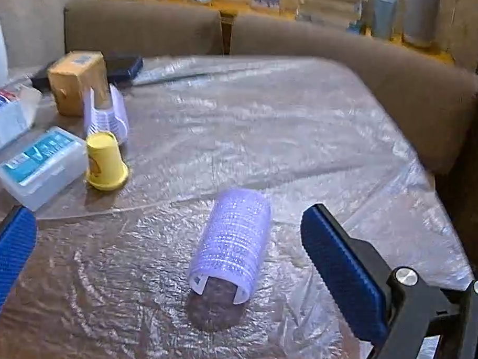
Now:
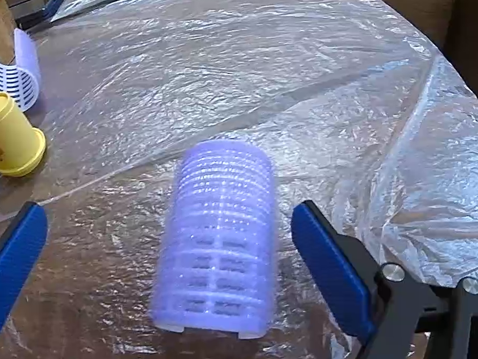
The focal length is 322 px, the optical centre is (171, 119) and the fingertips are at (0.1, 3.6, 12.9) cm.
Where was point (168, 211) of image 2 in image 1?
[204, 227]
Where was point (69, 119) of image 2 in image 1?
[145, 161]
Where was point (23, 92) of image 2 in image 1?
[115, 134]
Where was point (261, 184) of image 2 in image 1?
[264, 220]
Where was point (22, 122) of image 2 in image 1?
[118, 155]
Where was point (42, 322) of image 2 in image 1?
[109, 280]
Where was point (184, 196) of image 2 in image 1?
[217, 215]
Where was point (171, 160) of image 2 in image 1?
[211, 200]
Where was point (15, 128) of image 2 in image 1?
[114, 158]
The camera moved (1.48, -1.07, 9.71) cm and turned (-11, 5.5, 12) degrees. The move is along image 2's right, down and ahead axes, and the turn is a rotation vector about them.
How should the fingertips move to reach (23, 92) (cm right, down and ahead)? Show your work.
Match in image 1: (115, 134)
Lens distortion: too large to triangulate
Depth ≈ 20.3 cm
Right of the camera ≈ -10.1 cm
Down from the camera ≈ -1.9 cm
From the fingertips = (right, down, depth) - fingertips = (-10.1, -1.9, 20.3) - (0.1, 3.6, 12.9) = (-10.2, -5.5, 7.4) cm
Would closing now pinch that exact spot? no
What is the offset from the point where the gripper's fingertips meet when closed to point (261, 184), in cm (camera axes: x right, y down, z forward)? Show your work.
Match in image 1: (264, 220)
Lens distortion: too large to triangulate
Depth ≈ 11.0 cm
Right of the camera = (x - centre x) · depth / focal length = (261 - 171) · 11.0 / 322 = 3.1 cm
Down from the camera = (y - centre y) · depth / focal length = (184 - 119) · 11.0 / 322 = 2.2 cm
From the fingertips = (right, down, depth) - fingertips = (3.1, 2.2, 11.0) - (0.1, 3.6, 12.9) = (3.0, -1.4, -1.9) cm
Would closing now pinch that exact spot? no
